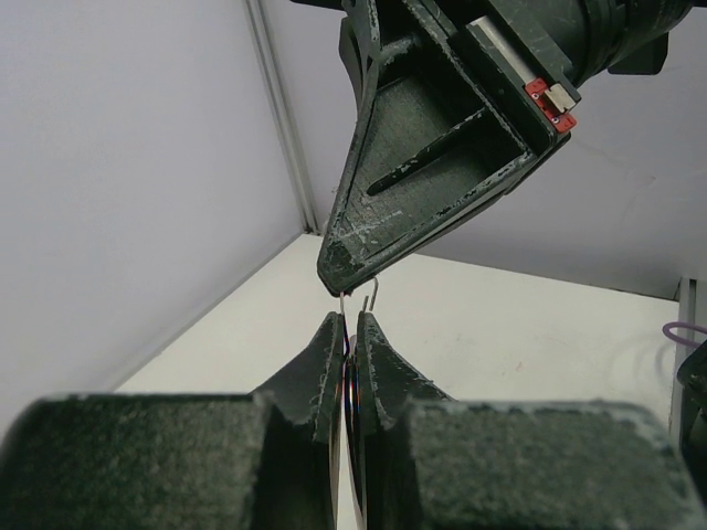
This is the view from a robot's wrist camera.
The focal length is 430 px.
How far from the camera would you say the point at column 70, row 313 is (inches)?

25 in.

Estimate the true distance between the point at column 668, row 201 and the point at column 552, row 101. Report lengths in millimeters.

605 mm.

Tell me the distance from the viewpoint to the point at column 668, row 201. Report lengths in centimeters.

60 cm.

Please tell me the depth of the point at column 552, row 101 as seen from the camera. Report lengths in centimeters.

14 cm.

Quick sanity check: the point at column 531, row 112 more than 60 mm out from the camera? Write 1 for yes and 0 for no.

1

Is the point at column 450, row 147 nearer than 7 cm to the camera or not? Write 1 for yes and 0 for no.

0

